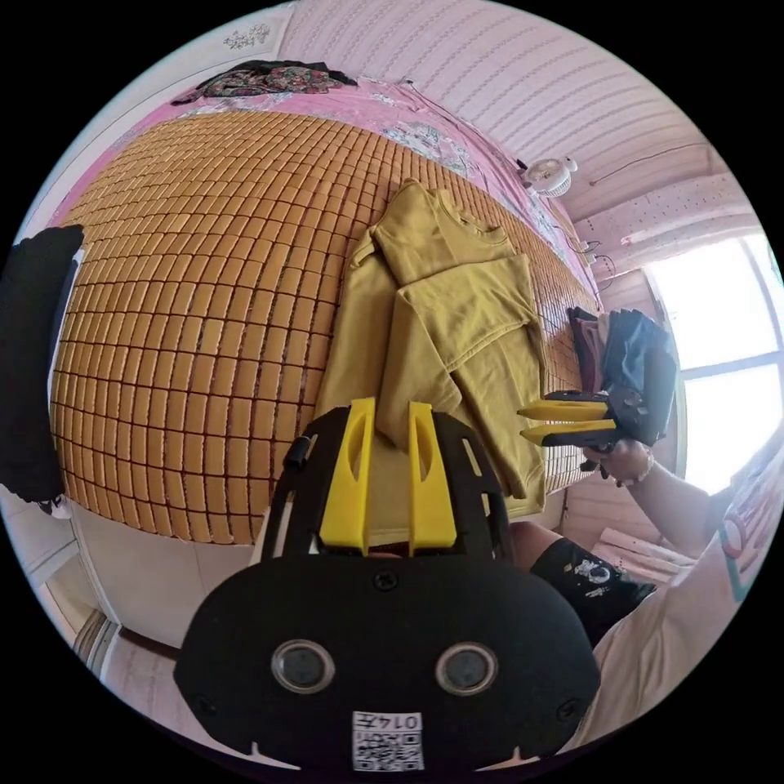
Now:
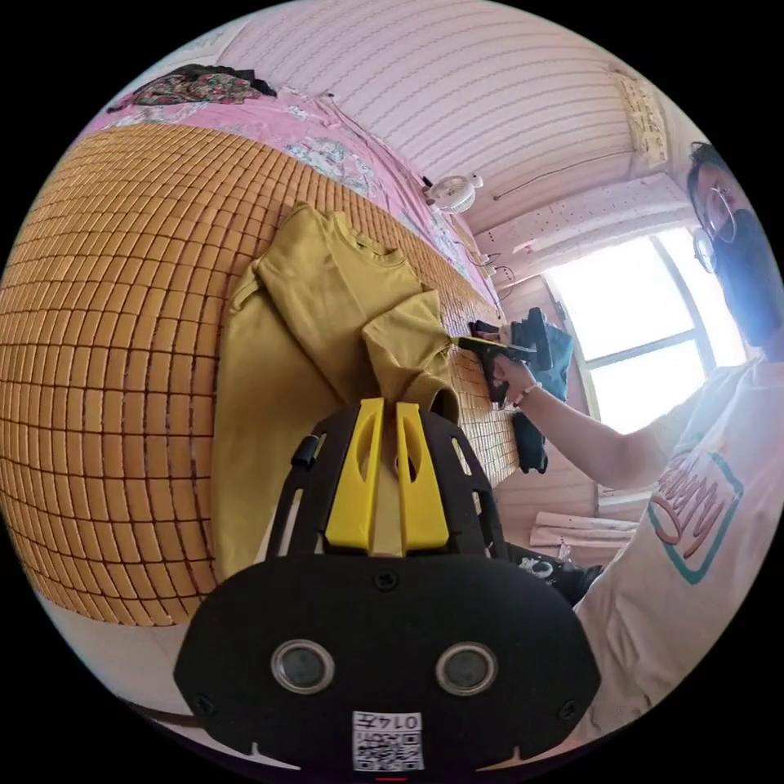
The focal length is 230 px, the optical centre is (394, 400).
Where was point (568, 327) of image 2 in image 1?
[667, 327]
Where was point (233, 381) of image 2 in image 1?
[350, 326]
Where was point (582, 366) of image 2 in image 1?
[677, 373]
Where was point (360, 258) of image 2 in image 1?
[464, 233]
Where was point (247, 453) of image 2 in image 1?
[355, 389]
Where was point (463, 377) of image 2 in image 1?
[558, 362]
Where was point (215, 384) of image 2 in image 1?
[332, 326]
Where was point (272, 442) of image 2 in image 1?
[379, 383]
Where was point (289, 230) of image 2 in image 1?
[400, 203]
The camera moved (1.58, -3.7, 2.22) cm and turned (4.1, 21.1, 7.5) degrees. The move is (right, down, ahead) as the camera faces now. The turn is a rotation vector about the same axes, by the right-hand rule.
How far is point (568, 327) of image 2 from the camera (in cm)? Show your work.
Same point in image 1: (667, 327)
Lens distortion: too large to triangulate
Estimated depth ≈ 151.3 cm
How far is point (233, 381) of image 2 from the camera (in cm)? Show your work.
Same point in image 1: (350, 326)
Lens distortion: too large to triangulate
Estimated depth ≈ 20.7 cm
